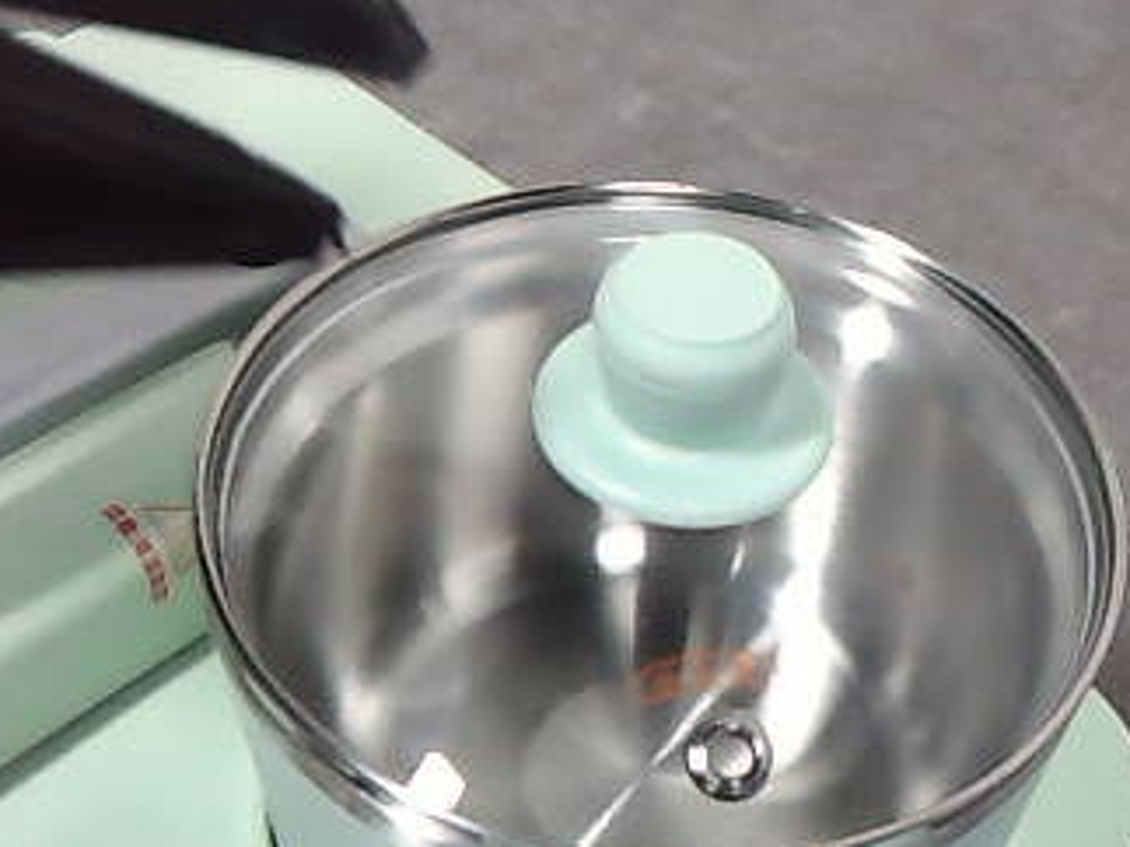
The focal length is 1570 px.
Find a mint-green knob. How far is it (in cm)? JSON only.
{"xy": [676, 404], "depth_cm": 24.2}
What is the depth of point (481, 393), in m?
0.323
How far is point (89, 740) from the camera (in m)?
0.329
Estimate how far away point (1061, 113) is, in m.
0.619
